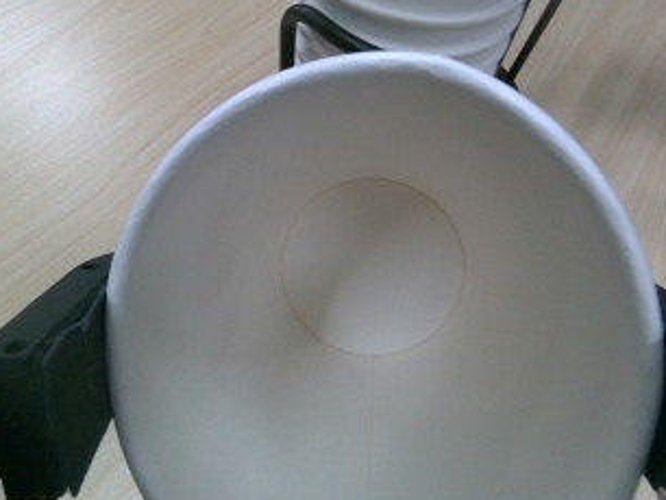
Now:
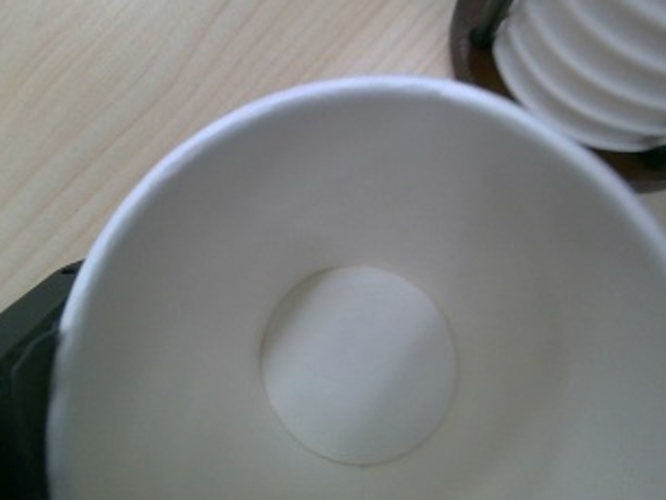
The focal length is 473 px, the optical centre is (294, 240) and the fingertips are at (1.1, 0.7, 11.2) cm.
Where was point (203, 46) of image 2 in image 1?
[122, 173]
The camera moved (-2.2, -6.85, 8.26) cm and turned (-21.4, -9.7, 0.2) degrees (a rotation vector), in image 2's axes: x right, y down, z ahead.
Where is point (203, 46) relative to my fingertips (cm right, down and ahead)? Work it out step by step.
In image 1: (122, 173)
Lens distortion: small
With the camera's turn undone = (122, 173) rotated by (21.4, 9.7, -0.2) degrees = (192, -18)
Shift in y = -18 - 46 = -64 px
Pixels from centre = -18 - 240 = -258 px
Depth = (focal length * move down - pixels from centre * move ahead) / shift = (473 * (-6.85) - (-258) * 8.26) / (-64) = (-3240.05 - (-2131.08)) / (-64) = -1108.97 / (-64) = 17.3 cm
Right of the camera = (x - centre x) * depth / focal length = (203 - 294) * 17.3 / 473 = -3.3 cm
Down from the camera = (y - centre y) * depth / focal length = (46 - 240) * 17.3 / 473 = -7.1 cm
From the fingertips = (right, down, depth) - fingertips = (-3.3, -7.1, 17.3) - (1.1, 0.7, 11.2) = (-4.4, -7.8, 6.1) cm
Between the fingers? no
